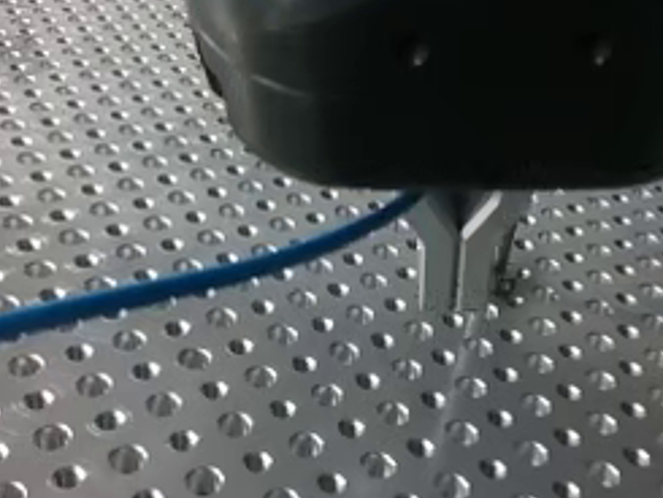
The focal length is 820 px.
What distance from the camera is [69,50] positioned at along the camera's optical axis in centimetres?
41.6

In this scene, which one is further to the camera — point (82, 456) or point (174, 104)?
point (174, 104)

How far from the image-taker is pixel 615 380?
0.843ft

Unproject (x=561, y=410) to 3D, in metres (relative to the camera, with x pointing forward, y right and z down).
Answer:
(0.243, 0.069, 0.048)

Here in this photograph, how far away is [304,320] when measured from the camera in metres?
0.26

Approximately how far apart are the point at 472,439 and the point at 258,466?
6.1 centimetres

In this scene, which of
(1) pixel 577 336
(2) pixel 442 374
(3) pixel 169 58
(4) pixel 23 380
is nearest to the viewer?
(4) pixel 23 380

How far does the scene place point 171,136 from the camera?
0.35 meters

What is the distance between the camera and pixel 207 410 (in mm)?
226

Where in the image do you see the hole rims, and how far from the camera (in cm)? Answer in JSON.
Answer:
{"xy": [217, 477], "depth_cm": 20.9}

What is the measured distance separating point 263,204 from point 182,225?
36mm

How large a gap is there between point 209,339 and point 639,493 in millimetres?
130

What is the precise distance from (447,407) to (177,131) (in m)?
0.18

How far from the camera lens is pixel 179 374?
23.6 cm

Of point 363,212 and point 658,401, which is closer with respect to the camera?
point 658,401

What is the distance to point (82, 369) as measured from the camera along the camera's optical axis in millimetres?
233

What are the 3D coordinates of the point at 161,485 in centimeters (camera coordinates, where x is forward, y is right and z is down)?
(20.4, -4.1, 5.7)

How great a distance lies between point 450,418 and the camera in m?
0.23
